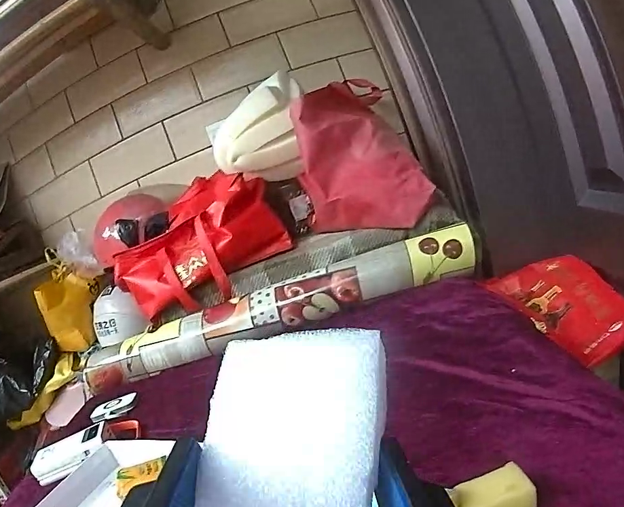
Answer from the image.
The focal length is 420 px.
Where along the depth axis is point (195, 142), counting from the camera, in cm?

119.6cm, roughly.

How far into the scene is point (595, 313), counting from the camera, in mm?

Approximately 634mm.

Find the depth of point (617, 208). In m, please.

0.598m, roughly.

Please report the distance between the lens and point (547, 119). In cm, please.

That's 73.4cm.

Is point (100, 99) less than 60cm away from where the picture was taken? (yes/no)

no

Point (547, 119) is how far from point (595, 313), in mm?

Approximately 394mm.

